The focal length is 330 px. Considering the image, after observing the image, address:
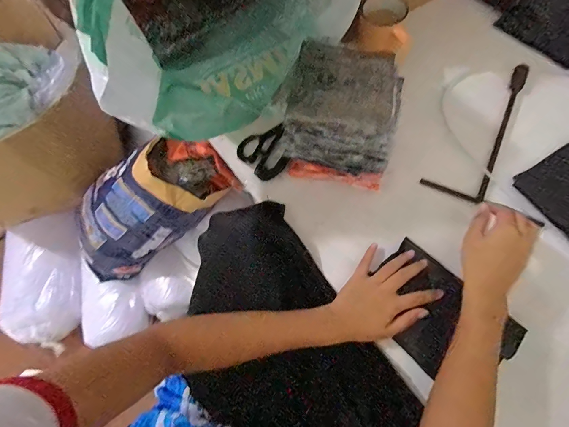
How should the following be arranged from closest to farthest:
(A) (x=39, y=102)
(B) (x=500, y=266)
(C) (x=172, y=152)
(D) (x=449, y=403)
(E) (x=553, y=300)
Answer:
(D) (x=449, y=403)
(B) (x=500, y=266)
(E) (x=553, y=300)
(C) (x=172, y=152)
(A) (x=39, y=102)

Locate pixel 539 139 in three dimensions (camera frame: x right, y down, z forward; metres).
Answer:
(0.420, -0.123, 0.541)

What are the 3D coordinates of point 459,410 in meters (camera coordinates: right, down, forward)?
(0.175, 0.196, 0.328)

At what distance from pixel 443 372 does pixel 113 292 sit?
1.200 meters

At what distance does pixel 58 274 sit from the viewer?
1249mm

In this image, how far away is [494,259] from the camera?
1.245 feet

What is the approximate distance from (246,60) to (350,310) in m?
0.428

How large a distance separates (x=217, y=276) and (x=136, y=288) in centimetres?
92.5

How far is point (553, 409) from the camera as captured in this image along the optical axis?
393 millimetres

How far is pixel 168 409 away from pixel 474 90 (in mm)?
712

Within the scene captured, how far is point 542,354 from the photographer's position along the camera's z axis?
0.423m

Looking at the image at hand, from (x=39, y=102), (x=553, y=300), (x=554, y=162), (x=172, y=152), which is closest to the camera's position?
(x=553, y=300)

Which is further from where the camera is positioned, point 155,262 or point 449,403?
point 155,262

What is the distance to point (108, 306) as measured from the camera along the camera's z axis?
4.022ft

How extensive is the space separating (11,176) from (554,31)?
2059 mm

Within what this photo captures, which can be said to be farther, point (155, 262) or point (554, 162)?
point (155, 262)

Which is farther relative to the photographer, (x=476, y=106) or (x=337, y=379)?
(x=476, y=106)

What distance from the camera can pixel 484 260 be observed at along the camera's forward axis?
0.387 m

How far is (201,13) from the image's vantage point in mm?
533

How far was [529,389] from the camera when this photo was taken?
407mm

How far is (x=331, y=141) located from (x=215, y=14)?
310mm

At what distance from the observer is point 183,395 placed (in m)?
0.447

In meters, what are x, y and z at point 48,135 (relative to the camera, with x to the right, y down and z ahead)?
(-1.110, -0.368, 1.545)
